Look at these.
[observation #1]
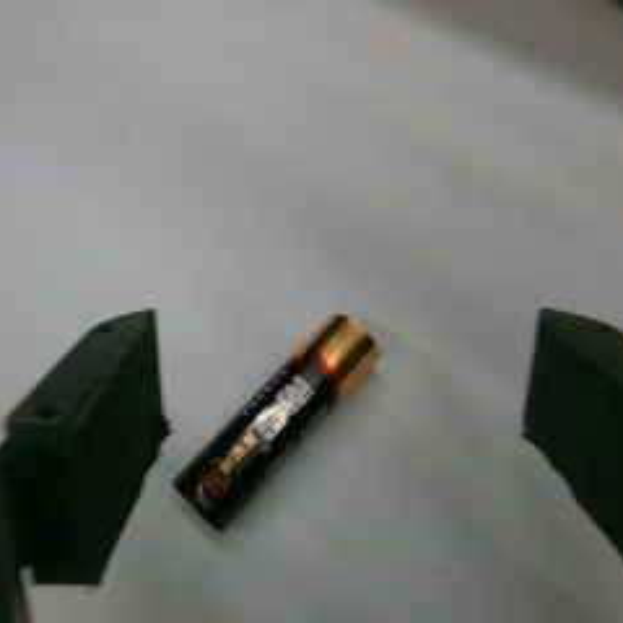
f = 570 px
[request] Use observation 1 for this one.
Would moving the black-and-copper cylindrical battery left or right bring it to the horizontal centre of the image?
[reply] right
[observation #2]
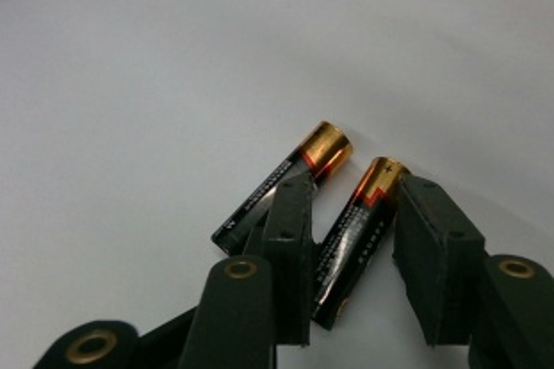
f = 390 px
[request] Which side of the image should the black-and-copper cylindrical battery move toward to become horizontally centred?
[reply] left
